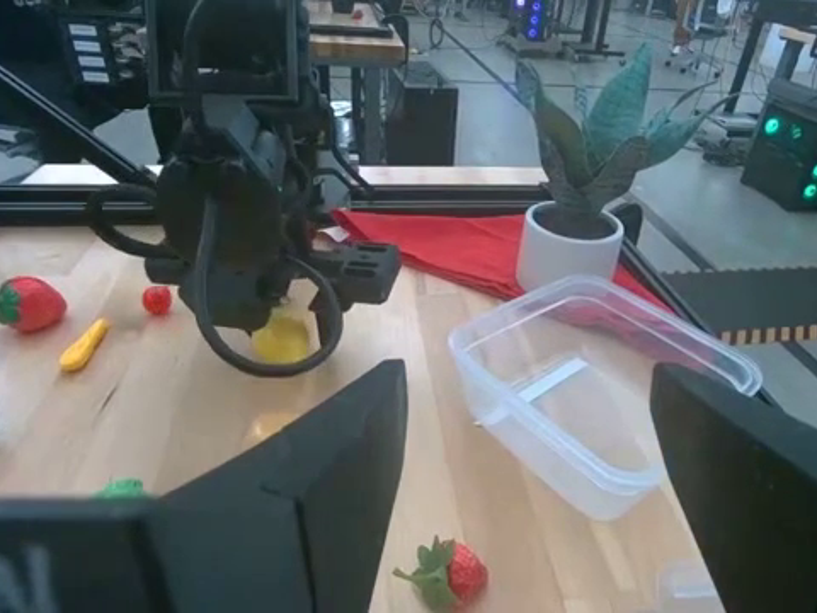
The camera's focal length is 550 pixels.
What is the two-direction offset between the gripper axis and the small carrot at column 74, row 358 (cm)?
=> Aligning the claw with the small carrot at column 74, row 358 in gripper coordinates takes 31.6cm left and 13.4cm down.
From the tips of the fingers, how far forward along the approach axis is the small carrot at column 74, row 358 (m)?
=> Moving straight along its axis, the tool tip reaches the level of the small carrot at column 74, row 358 after 0.282m.
